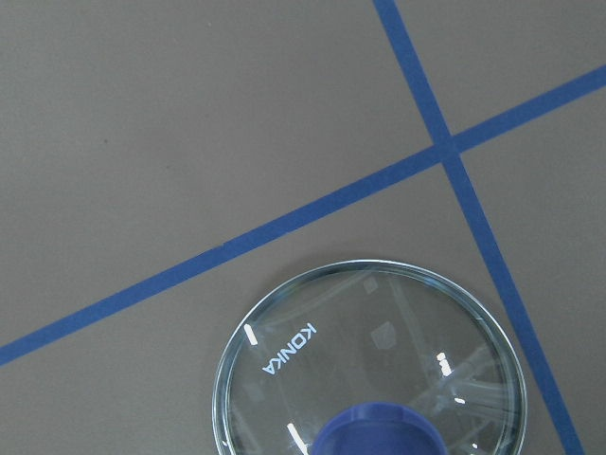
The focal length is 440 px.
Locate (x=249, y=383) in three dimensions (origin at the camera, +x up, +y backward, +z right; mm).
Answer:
(-90, -257, -31)

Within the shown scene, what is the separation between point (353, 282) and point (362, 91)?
10.4 cm

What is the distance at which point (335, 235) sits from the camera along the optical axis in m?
0.246

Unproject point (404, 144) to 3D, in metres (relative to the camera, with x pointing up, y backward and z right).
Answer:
(0.046, -0.238, 0.055)

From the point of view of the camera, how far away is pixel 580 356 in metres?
0.249

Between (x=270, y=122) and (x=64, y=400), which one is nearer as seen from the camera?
(x=270, y=122)

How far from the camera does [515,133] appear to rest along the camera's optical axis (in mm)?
235

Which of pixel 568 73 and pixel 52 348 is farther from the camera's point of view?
pixel 52 348

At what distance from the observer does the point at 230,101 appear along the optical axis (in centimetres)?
23.9

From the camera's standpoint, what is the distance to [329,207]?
0.244 m

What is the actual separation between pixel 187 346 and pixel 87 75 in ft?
0.530

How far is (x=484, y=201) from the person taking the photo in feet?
0.789

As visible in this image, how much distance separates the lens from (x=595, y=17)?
0.744ft

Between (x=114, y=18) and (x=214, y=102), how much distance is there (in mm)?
69

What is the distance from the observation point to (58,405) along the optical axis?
265 millimetres

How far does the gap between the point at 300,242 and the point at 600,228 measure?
165mm

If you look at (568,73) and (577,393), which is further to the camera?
(577,393)

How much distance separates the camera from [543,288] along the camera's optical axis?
0.803 ft

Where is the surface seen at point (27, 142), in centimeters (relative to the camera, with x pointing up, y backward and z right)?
(4.9, -24.6, -15.4)

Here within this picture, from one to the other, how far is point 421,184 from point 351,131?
0.158ft

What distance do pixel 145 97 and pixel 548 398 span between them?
0.284 meters
